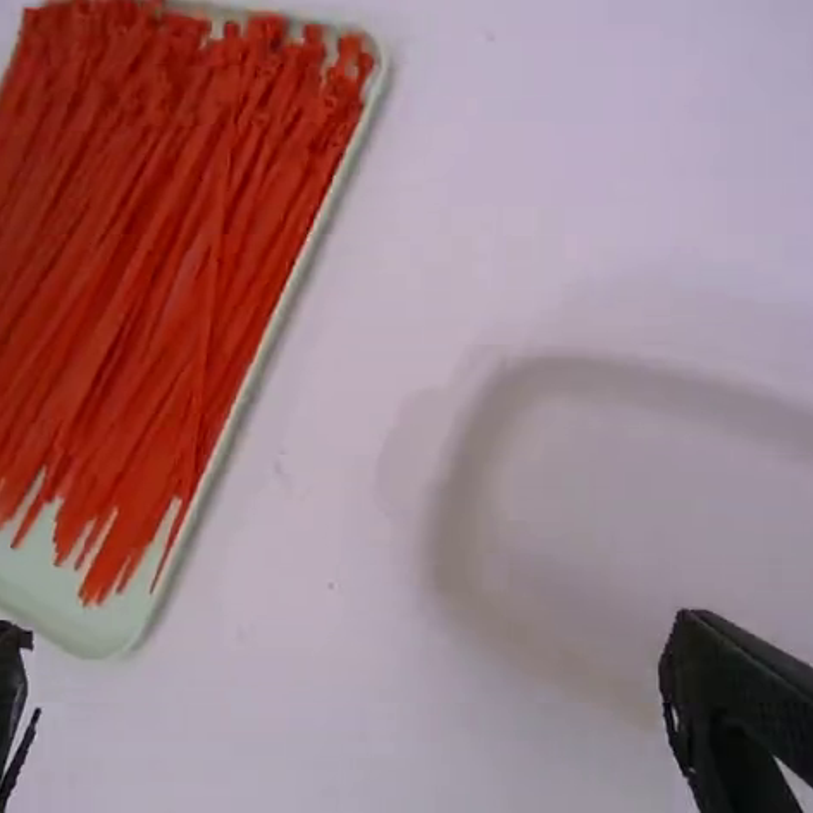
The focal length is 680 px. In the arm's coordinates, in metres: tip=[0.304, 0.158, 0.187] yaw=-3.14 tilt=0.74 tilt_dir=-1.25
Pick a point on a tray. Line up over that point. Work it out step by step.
Tray: pixel (21, 579)
Going straight down, the gripper lands at: (484, 600)
Gap right in the picture ≈ -0.251 m
Gap up in the picture ≈ 0.009 m
Picture right, in the arm's axes = (cos(yaw), sin(yaw)) = (cos(-3.14), sin(-3.14)) = (-1.000, -0.002)
Picture up, in the arm's axes = (-sin(yaw), cos(yaw)) = (0.002, -1.000)
Move = gap right × picture right + gap up × picture up = -0.251 × (-1.000, -0.002) + 0.009 × (0.002, -1.000) = (0.251, -0.008) m
New position = tip + move = (0.304, 0.158) + (0.251, -0.008) = (0.555, 0.150) m
Length of the move = √(0.251² + (-0.008)²) = 0.251 m
Lined up already (within 0.02 m)? 0.251 ≥ 0.02, so no
